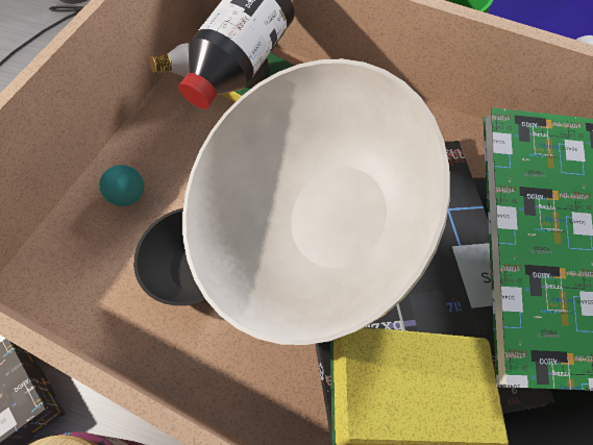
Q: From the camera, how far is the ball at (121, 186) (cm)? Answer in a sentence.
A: The picture puts the ball at (121, 186) at a depth of 49.6cm.
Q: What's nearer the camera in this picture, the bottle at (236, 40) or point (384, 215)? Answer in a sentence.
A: Of point (384, 215) and the bottle at (236, 40), the one nearer the lens is point (384, 215).
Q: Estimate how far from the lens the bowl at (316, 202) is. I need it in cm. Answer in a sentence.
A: Looking through the camera, the bowl at (316, 202) is about 40.3cm away.
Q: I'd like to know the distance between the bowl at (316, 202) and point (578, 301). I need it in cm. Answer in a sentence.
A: distance from the bowl at (316, 202) to point (578, 301) is roughly 20.2cm
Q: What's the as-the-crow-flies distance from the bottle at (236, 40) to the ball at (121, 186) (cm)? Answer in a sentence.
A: The bottle at (236, 40) and the ball at (121, 186) sit about 17.1cm from each other.
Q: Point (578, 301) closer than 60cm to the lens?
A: yes
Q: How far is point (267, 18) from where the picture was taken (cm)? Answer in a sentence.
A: In this image, the depth of point (267, 18) is roughly 46.1cm.
